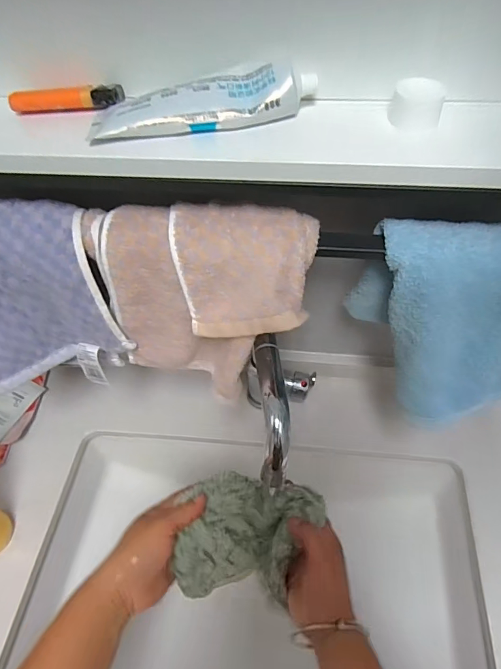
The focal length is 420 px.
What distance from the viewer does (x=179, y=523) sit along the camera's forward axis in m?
0.402

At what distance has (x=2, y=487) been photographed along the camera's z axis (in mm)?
581

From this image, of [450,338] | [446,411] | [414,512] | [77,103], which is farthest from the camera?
[414,512]

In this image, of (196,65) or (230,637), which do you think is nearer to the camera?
(230,637)

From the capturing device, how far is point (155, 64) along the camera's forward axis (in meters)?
0.636

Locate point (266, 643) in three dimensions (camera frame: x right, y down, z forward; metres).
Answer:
(0.021, 0.396, 0.544)

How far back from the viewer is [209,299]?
1.141ft

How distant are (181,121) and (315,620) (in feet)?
1.409

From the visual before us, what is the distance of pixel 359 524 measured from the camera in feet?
2.088

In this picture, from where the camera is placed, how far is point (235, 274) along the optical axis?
0.329m

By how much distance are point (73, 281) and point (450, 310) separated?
0.308 meters

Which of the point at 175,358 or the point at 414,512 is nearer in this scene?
the point at 175,358

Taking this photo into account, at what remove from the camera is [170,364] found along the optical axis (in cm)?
43.7

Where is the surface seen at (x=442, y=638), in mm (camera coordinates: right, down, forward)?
(239, 379, 529)

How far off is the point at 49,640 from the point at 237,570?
17.9 centimetres

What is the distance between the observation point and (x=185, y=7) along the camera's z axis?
62.0 centimetres

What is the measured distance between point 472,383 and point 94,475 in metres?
0.526

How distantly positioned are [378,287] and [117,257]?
230 mm

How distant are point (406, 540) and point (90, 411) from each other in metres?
0.489

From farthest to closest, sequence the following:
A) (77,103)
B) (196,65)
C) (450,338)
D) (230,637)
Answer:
(196,65) > (230,637) > (450,338) > (77,103)

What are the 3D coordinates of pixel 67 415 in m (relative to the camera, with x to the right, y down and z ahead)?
(-0.261, 0.115, 0.604)

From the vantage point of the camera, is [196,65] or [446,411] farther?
[196,65]

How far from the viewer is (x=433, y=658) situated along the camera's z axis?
1.724ft
